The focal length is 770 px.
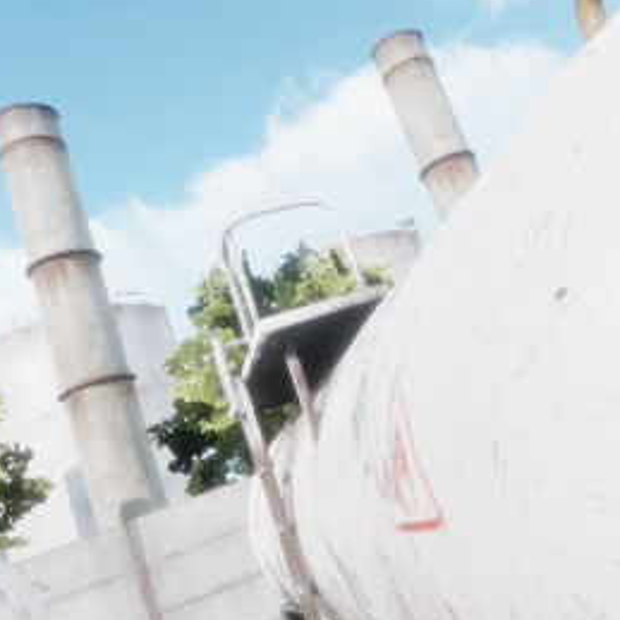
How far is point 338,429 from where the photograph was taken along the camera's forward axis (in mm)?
4463

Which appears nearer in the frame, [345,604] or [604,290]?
[604,290]

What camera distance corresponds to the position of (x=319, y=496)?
5.09 metres

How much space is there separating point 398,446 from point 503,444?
1100 mm

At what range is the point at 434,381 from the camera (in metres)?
2.64

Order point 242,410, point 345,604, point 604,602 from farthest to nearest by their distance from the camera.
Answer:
point 242,410
point 345,604
point 604,602

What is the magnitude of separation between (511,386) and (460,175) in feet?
233

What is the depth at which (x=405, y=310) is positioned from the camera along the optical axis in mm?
3331

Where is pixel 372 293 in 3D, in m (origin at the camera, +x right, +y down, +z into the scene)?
(0.46, -0.13, 5.36)

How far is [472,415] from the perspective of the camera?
89.2 inches

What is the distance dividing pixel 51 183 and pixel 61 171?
161 cm

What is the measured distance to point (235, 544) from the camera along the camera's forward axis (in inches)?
636

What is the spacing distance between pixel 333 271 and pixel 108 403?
4457cm

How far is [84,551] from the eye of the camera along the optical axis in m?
16.0

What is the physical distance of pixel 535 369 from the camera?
196 cm

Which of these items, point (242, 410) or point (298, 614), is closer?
point (242, 410)

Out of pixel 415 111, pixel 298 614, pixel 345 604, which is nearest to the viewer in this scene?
pixel 345 604

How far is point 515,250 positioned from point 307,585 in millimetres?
4880

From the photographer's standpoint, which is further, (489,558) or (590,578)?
(489,558)

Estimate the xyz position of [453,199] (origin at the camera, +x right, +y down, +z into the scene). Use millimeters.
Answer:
(13753, -10420, 70412)

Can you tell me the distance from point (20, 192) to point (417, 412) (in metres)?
68.2

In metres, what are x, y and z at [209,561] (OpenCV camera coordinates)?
(-1.91, 5.00, 16.01)

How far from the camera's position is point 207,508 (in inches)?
641
